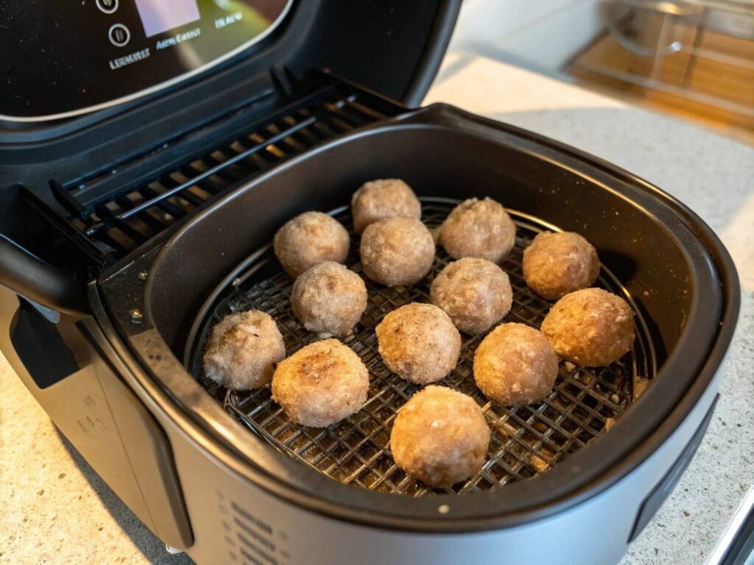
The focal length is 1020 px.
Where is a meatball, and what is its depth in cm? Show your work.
Position in the image: (439, 437)
Opposite edges: (424, 389), (456, 482)
Size in the image = √((456 − 424)² + (482 − 389)²) = 98 px
True size ≈ 4.0 cm
Depth = focal length × true size / size in the image = 1020 × 4.0 / 98 = 41.6 cm
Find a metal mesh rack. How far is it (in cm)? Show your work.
Position in the image: (389, 391)
Opposite edges: (189, 361), (638, 391)
Size in the image = √((638 − 189)² + (391 − 361)²) = 450 px
True size ≈ 19.8 cm
Depth = focal length × true size / size in the image = 1020 × 19.8 / 450 = 44.9 cm
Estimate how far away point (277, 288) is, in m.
0.503
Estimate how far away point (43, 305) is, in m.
0.410
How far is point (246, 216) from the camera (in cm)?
49.3
